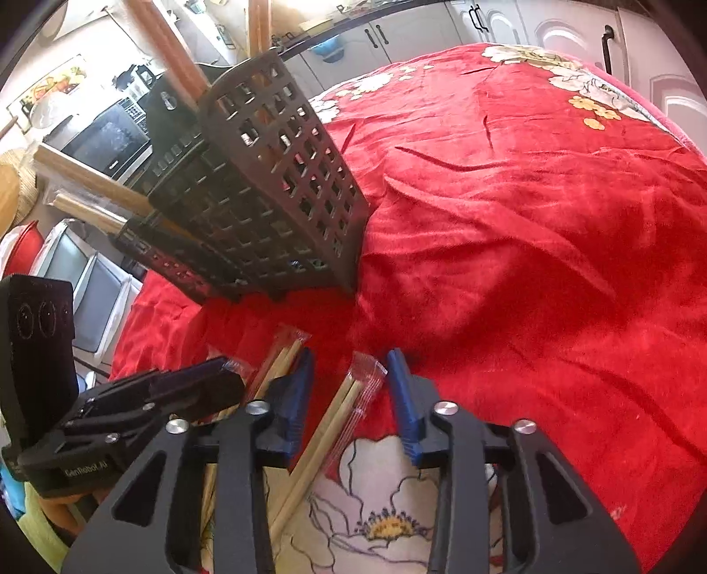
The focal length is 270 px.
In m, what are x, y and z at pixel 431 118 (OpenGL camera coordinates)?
(0.070, 0.149, -0.193)

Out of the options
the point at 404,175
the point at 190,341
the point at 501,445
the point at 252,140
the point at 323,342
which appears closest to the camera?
the point at 501,445

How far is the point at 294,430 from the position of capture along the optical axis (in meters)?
0.073

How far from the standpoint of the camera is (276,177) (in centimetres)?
9.7

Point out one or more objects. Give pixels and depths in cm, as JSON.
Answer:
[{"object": "red cloth", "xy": [530, 220], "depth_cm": 9.6}]

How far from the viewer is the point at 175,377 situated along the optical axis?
0.367ft

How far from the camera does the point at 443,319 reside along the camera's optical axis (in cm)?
10.6

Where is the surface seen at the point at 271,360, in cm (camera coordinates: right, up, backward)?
(-4.5, -3.9, -14.5)

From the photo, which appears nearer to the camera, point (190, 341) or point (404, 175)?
point (404, 175)

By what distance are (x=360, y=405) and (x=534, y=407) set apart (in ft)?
0.235

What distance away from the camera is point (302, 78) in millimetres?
1147

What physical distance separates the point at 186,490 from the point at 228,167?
101mm

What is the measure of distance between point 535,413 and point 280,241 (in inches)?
5.08

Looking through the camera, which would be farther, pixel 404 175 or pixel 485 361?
pixel 404 175

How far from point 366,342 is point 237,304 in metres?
0.116

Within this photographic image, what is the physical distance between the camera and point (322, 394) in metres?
0.122

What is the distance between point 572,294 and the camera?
3.17 inches

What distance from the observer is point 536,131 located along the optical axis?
128 mm
